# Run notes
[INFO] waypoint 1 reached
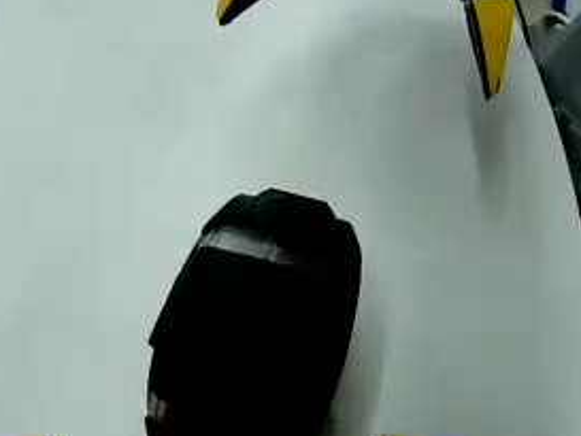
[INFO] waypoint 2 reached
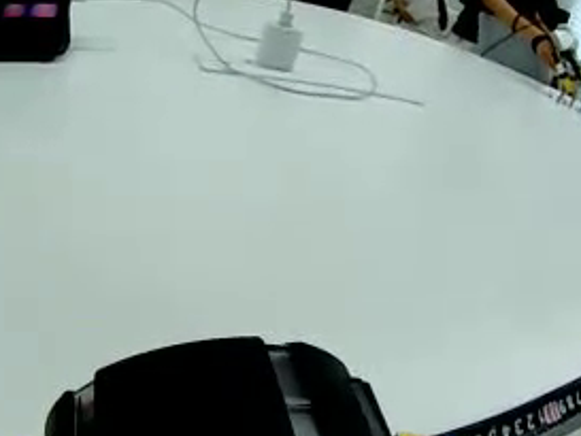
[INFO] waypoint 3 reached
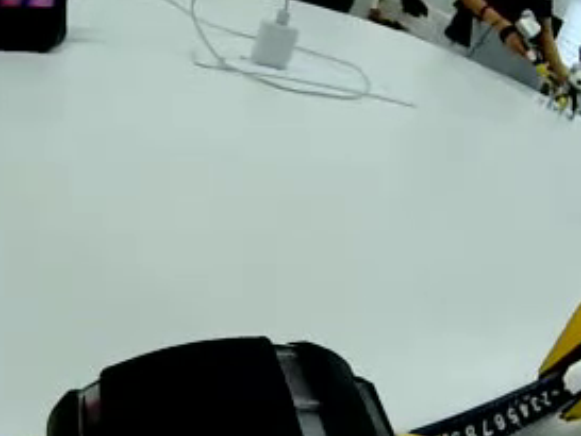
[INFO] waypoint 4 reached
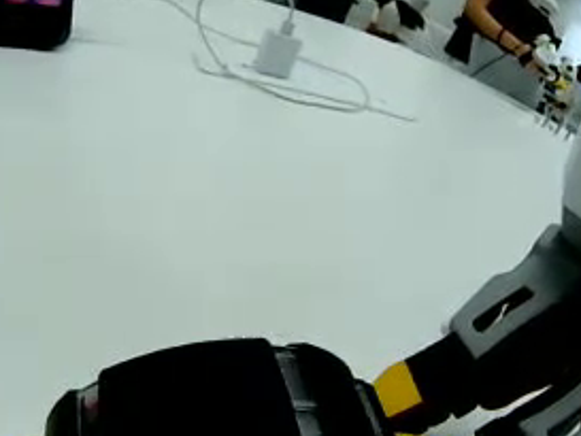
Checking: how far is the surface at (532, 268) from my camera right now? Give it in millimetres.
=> 158 mm
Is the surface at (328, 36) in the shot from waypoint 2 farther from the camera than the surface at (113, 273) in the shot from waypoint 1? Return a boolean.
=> true
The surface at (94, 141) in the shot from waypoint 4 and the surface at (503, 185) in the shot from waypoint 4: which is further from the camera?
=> the surface at (503, 185) in the shot from waypoint 4
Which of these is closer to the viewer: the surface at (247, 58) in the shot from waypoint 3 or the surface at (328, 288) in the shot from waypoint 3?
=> the surface at (328, 288) in the shot from waypoint 3
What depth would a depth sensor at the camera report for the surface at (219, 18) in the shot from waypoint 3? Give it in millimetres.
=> 674 mm
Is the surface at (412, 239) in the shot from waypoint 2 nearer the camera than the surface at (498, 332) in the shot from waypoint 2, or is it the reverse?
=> the surface at (498, 332) in the shot from waypoint 2
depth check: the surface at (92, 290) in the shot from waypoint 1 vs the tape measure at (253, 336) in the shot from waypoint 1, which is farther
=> the surface at (92, 290) in the shot from waypoint 1
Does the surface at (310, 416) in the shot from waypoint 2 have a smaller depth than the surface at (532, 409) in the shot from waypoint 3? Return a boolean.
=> true
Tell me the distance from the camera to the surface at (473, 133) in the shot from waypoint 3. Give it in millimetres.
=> 608 mm
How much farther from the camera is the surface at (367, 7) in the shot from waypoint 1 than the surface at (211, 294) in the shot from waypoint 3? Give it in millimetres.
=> 160 mm
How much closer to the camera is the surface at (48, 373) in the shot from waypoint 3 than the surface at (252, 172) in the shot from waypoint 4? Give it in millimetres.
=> 174 mm
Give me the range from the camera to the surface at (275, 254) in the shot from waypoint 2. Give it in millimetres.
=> 254 mm
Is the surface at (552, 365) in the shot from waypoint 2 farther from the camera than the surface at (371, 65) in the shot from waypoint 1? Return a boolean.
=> false
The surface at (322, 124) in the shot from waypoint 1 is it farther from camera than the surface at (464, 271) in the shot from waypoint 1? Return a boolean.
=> true
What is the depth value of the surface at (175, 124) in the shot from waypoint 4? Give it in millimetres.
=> 346 mm
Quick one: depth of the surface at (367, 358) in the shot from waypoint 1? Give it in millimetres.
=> 182 mm
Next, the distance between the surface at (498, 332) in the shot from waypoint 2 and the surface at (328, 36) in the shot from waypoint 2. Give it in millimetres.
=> 659 mm
